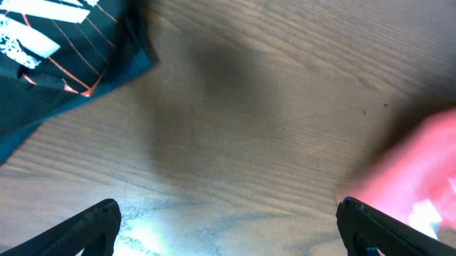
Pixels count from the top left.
How far ahead of the fingertips is the navy garment at (32, 102), measured along the gripper's pointing direction? Give it in m.
0.083 m

How much left-right adjustment before the fingers are lined up with the navy garment at (32, 102)? Give it in m.
left: 0.140 m

on the wrist cam picture how far up or down is the navy garment at (32, 102) from where the fingers aim
Give it in m.
up: 0.017 m

